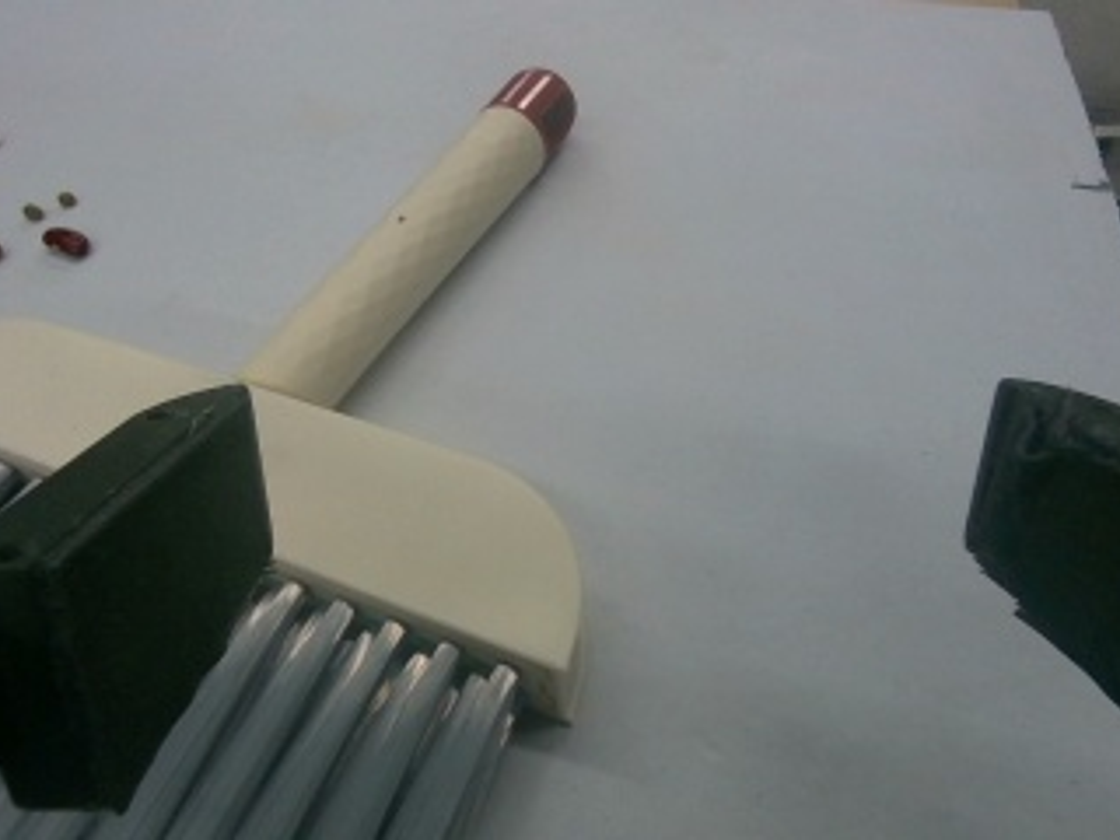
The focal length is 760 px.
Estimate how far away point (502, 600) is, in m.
0.131
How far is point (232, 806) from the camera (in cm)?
11.5
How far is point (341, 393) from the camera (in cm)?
17.3
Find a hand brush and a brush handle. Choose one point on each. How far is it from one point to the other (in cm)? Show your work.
Hand brush: pixel (418, 533), depth ≈ 13.9 cm
Brush handle: pixel (344, 323), depth ≈ 17.4 cm
Offset across the image ≈ 4.9 cm
Depth offset = 17.4 - 13.9 = 3.5 cm
Total distance = √(offset across the image² + depth offset²) = √(4.9² + 3.5²) = 6.0 cm
